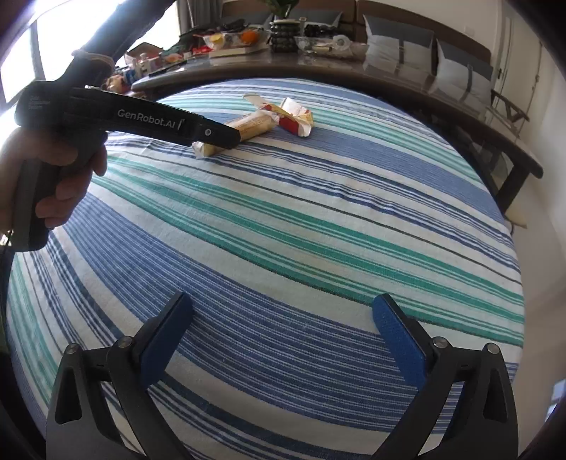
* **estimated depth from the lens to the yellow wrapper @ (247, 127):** 20.2 cm.
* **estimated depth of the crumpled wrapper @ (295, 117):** 21.2 cm.
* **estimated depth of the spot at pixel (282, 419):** 7.5 cm.
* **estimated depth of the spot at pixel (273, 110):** 19.9 cm.
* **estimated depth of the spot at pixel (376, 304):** 10.4 cm.
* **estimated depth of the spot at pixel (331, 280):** 12.1 cm.
